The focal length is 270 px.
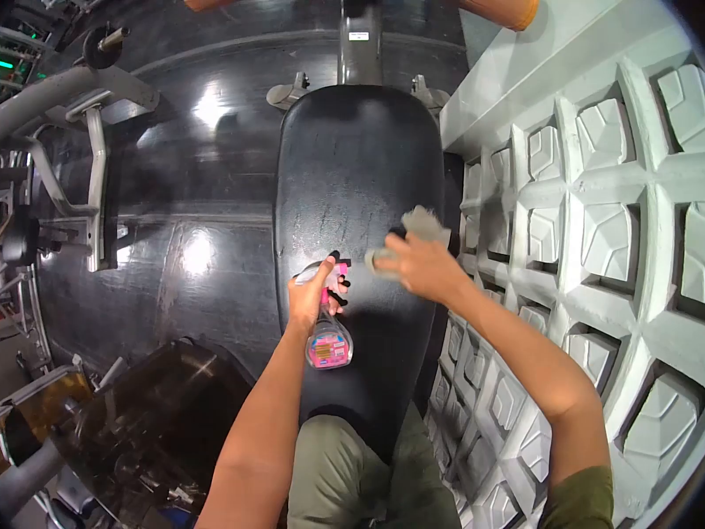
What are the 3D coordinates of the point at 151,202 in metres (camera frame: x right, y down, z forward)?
(-0.899, -0.283, 0.956)

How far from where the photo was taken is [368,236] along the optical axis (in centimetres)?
45.8

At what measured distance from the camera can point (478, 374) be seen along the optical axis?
72.2 cm

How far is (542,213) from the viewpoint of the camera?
1.580ft

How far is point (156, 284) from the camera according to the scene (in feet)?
3.276

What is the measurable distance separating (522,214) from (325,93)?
0.518 m

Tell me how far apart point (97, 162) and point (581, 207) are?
1.778 meters

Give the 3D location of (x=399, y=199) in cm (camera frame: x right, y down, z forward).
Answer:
(7.9, -10.9, 44.6)

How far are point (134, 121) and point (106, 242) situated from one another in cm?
64.0

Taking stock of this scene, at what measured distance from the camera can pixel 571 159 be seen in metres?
0.355

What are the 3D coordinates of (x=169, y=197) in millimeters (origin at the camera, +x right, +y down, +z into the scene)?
(-785, -295, 956)

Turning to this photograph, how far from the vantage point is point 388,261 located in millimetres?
414

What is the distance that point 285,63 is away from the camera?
2.962ft

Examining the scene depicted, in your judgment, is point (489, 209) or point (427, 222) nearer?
point (427, 222)

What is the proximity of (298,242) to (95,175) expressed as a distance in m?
1.296

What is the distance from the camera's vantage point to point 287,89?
86.3cm

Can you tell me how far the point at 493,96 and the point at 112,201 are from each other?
1596 mm

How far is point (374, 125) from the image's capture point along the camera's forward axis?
42.9 centimetres

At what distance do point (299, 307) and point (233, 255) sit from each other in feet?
2.316
